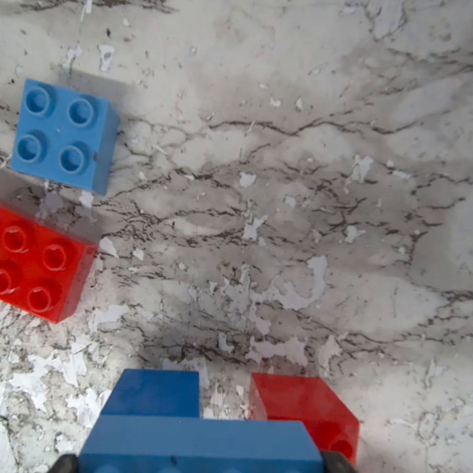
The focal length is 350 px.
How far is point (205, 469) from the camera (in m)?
0.085
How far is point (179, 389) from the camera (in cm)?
13.1
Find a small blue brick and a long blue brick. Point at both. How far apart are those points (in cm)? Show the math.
Small blue brick: pixel (68, 121), depth ≈ 13.0 cm
Long blue brick: pixel (155, 393), depth ≈ 12.6 cm
Gap in the image plane ≈ 9.8 cm
Depth gap = 13.0 - 12.6 = 0.4 cm
Straight-line distance = √(gap in the image plane² + depth gap²) = √(9.8² + 0.4²) = 9.8 cm
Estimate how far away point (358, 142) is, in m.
0.148
